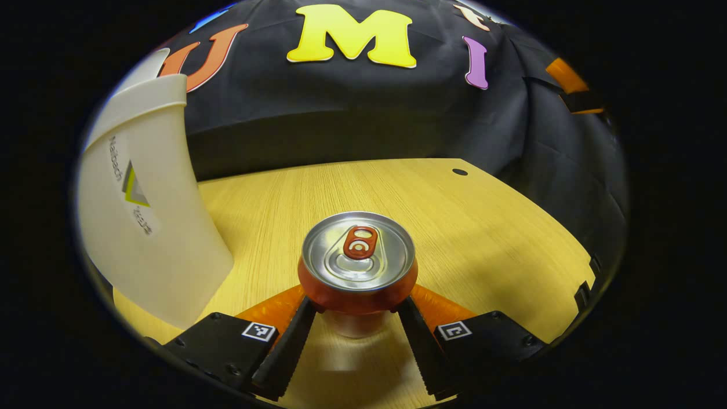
Tell me if pixel (249, 141) is nearer to the camera than 90 centimeters. (Y/N)
Y.
Pick the farther one: pixel (298, 202) or pixel (508, 251). Tell me briefly.
Pixel (298, 202) lies farther out.
Checking: how far is pixel (302, 184) from my camera right now? Tell me briefly.
Roughly 40.0 centimeters from the viewpoint.
Depth reading at pixel (221, 259)? Tell me briefly.
Roughly 17.3 centimeters from the viewpoint.
What's the camera's distance to pixel (222, 305)? Tell me briefly.
The depth is 14.2 centimeters.
Can you tell how far pixel (235, 197) is from the camera? Tell me briefly.
Close to 34.4 centimeters.
Determine the distance from pixel (221, 259) to pixel (508, 251). Tell me briefly.
The distance is about 43.0 centimeters.
Pixel (235, 197) to pixel (302, 184), how far? Tell me briefly.
~16.3 centimeters
